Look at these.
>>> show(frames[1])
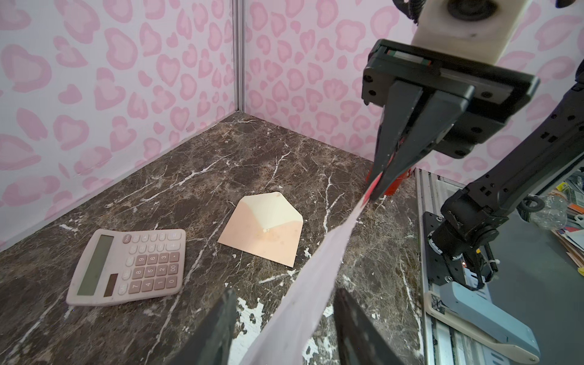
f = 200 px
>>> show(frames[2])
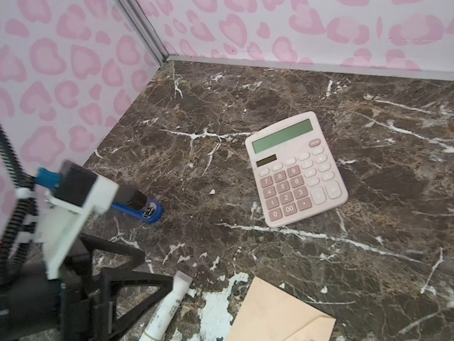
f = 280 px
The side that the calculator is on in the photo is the right.
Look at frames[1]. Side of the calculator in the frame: left.
